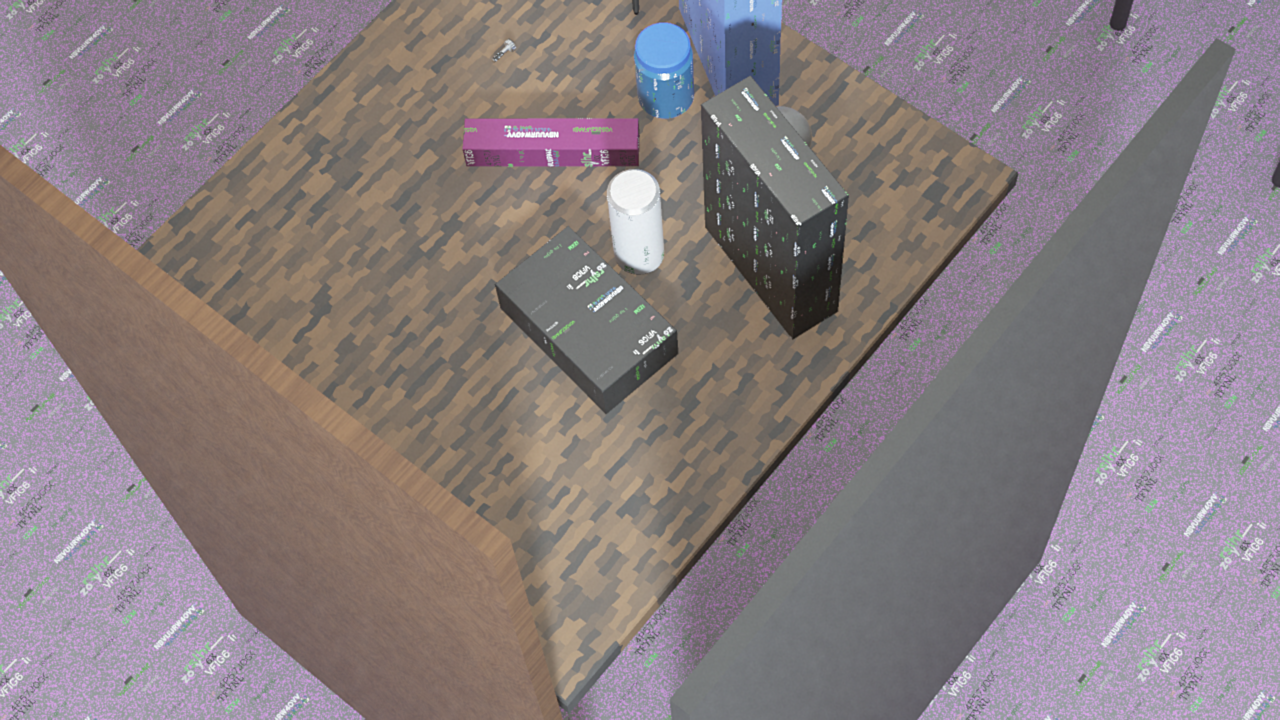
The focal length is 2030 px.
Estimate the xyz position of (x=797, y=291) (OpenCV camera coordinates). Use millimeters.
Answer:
(155, -68, 1998)

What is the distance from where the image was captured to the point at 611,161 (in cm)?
218.3

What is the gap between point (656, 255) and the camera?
2108mm

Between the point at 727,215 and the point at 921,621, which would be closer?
the point at 727,215

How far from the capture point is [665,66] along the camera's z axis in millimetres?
2126

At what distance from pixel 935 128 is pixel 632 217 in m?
0.387

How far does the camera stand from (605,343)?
2038 mm

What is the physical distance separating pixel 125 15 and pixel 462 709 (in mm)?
1754

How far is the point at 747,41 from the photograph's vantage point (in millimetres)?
2087

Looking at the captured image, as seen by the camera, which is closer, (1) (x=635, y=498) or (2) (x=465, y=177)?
(1) (x=635, y=498)

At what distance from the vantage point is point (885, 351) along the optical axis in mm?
3115

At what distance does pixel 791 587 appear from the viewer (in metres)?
1.589

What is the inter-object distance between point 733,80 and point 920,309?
42.43 inches

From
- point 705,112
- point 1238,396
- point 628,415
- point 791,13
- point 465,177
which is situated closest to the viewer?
point 705,112

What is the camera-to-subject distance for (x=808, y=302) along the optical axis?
203.6cm

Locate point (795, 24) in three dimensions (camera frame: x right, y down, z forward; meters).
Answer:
(0.260, -0.561, 3.386)

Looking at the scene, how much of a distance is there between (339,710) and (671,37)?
1.231 metres
